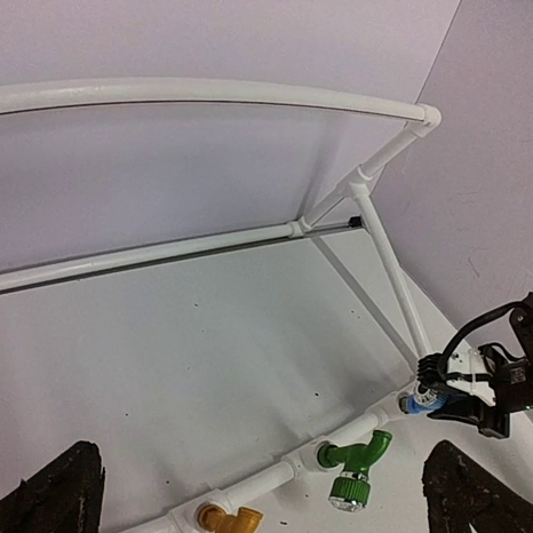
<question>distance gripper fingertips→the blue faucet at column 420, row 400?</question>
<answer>410 mm</answer>
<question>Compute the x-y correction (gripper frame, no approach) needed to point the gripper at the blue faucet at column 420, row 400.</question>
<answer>right by 189 mm; down by 251 mm</answer>
